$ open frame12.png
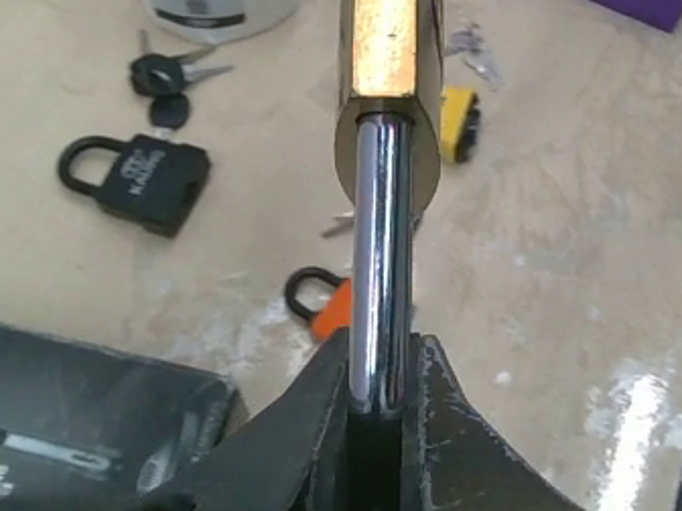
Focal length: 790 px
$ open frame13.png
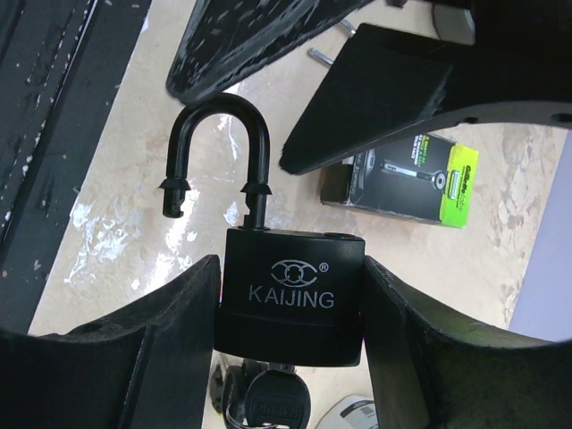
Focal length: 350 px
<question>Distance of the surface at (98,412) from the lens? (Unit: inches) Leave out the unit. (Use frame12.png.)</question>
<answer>14.2</answer>
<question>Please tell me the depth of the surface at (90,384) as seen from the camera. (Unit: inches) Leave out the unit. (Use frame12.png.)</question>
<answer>14.4</answer>
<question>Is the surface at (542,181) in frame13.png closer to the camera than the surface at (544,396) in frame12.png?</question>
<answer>no</answer>
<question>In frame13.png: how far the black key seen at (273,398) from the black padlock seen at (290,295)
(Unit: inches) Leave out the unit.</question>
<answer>1.5</answer>
